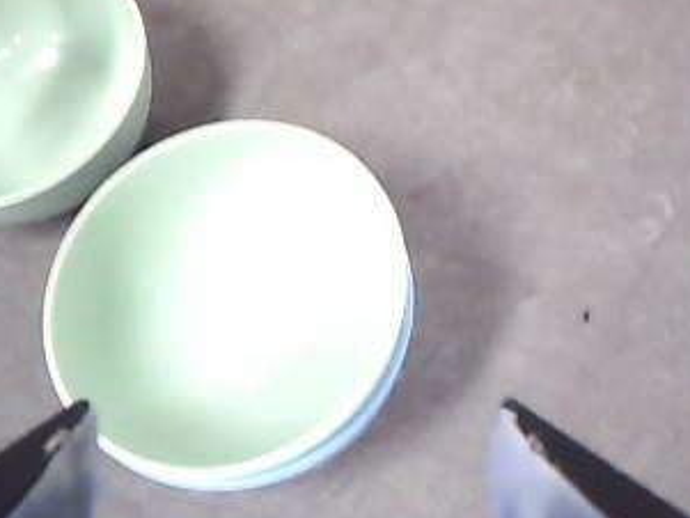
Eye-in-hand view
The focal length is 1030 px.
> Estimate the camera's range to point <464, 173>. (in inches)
17.8 in
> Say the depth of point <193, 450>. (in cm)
37.4 cm
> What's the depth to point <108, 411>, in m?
0.381 m
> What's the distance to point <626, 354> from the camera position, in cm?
40.4 cm
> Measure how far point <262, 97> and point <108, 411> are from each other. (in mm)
179 mm
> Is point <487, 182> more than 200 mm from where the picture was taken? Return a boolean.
True
